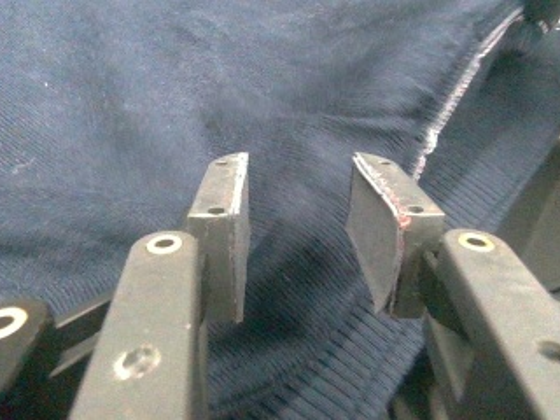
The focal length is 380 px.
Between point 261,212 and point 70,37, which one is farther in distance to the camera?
point 70,37

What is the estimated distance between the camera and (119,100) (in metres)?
0.176

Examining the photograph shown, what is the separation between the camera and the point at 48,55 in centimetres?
19.3

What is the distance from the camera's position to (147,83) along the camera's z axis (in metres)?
0.183

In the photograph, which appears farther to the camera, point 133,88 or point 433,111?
point 133,88

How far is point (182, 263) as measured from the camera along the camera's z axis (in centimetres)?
7.0

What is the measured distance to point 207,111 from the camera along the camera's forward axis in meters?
0.175

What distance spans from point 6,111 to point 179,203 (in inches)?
3.93

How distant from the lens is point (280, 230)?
0.132m

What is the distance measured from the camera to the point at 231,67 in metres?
0.192

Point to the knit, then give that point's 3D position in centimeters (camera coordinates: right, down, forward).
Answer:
(128, 105), at (-7.0, -4.8, 17.4)

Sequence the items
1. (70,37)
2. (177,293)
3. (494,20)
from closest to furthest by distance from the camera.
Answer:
(177,293) → (494,20) → (70,37)

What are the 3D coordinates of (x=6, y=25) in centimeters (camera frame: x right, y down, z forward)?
(-14.8, -10.0, 20.2)

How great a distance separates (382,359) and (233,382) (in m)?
0.048

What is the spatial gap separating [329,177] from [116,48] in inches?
5.48

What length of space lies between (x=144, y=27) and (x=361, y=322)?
0.192m

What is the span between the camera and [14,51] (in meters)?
0.192

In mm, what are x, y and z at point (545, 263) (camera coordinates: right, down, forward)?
(117, 24, 166)
